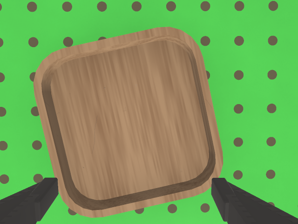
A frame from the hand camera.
Is distance camera to the tray at (129, 121) smaller than 54 cm? Write 1 for yes and 0 for no.
Answer:
1
depth from camera for the point at (89, 169)
I need it in centimetres. Leave out the unit.
Answer:
21.6
depth from camera for the point at (242, 115)
I need it in centimetres. Leave out the unit.
Answer:
22.0
Tell me the distance from the viewpoint to the point at (122, 45). I need it in centimetres. Leave out the unit.
Answer:
20.2
